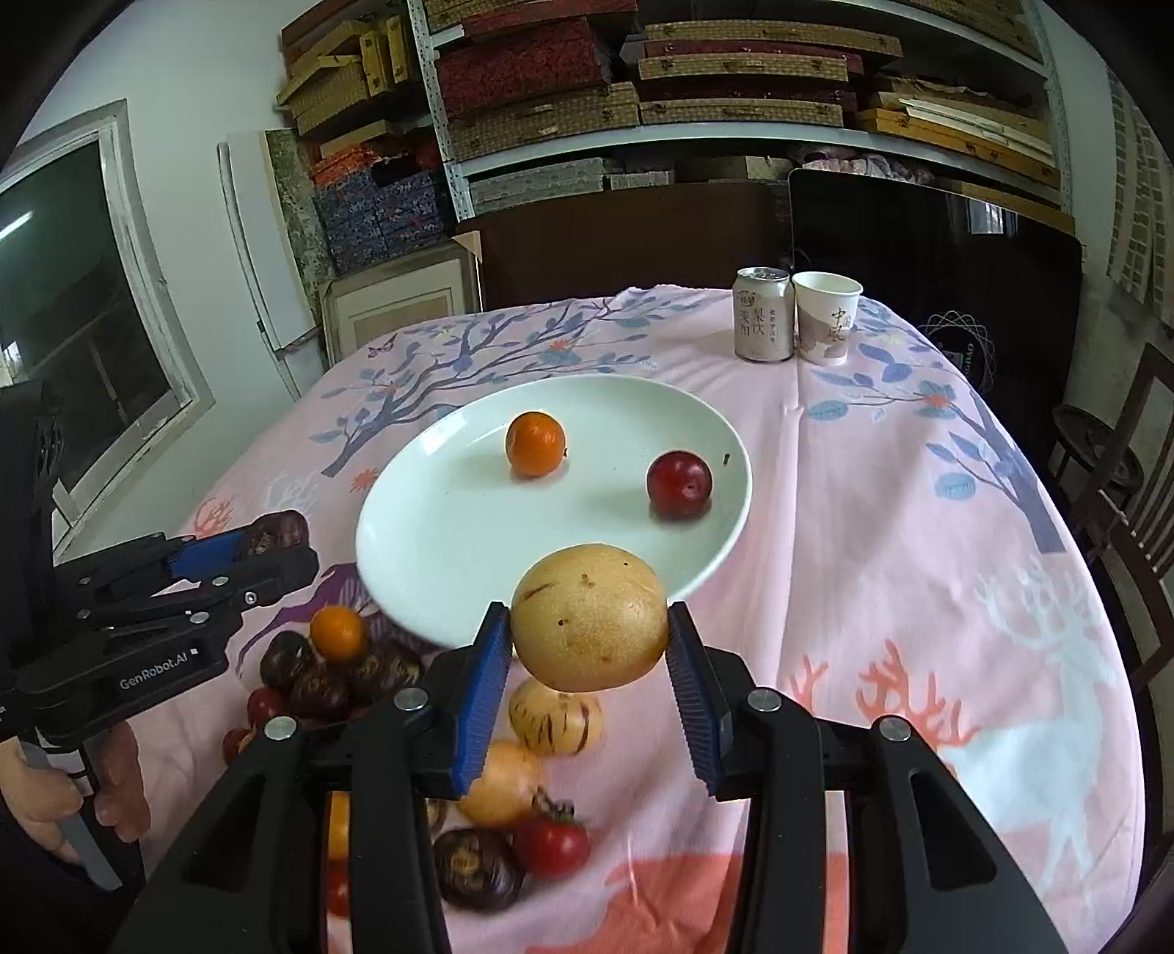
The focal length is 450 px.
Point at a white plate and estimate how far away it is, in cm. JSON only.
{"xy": [450, 531], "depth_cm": 29.9}
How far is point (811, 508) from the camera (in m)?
0.264
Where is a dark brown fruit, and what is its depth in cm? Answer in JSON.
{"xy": [478, 872], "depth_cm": 12.6}
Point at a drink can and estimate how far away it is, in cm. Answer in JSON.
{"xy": [764, 296], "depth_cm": 37.8}
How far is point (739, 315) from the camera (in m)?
0.412
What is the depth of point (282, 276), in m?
1.148
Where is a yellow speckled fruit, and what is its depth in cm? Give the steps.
Position in the image: (588, 610)
Edge pixels: (511, 623), (666, 612)
Apparent size = sqrt((666 - 511)**2 + (623 - 612)**2) = 155 px
Real size ~ 4.0 cm
Distance from the camera = focal length * real size / apparent size = 450 * 4.0 / 155 = 11.6 cm
